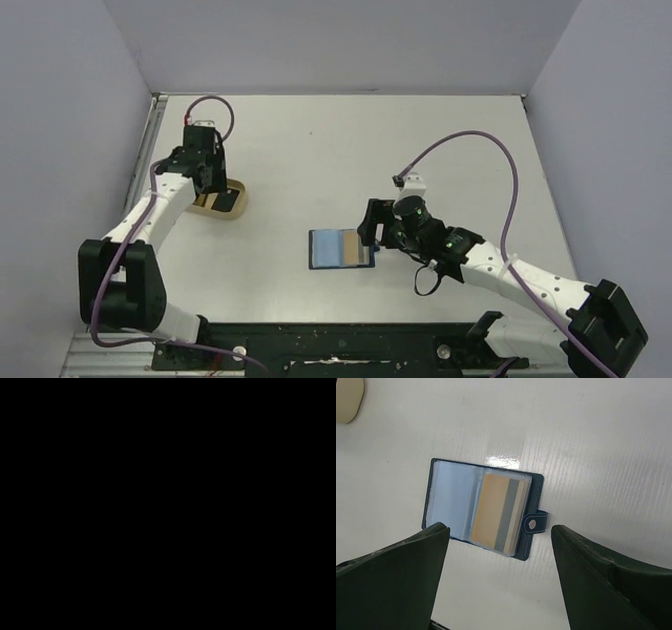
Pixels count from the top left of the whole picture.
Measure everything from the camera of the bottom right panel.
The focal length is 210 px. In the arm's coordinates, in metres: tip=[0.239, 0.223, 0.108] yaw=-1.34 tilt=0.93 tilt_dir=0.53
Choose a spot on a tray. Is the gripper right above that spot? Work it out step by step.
Tray: pixel (346, 399)
Spot straight below the gripper: (521, 521)
Error right in the picture ≈ -0.287 m
Error up in the picture ≈ 0.179 m
Picture right, in the arm's axes = (cos(yaw), sin(yaw)) = (cos(-1.34), sin(-1.34)) = (0.229, -0.973)
Picture up, in the arm's axes = (-sin(yaw), cos(yaw)) = (0.973, 0.229)
Move = error right * picture right + error up * picture up = -0.287 * (0.229, -0.973) + 0.179 * (0.973, 0.229) = (0.108, 0.320) m
Goal = tip + move = (0.239, 0.223) + (0.108, 0.320) = (0.347, 0.543) m
Distance to move = sqrt(0.108^2 + 0.320^2) = 0.338 m
Lined up (within 0.02 m)? 0.338 >= 0.02, so no
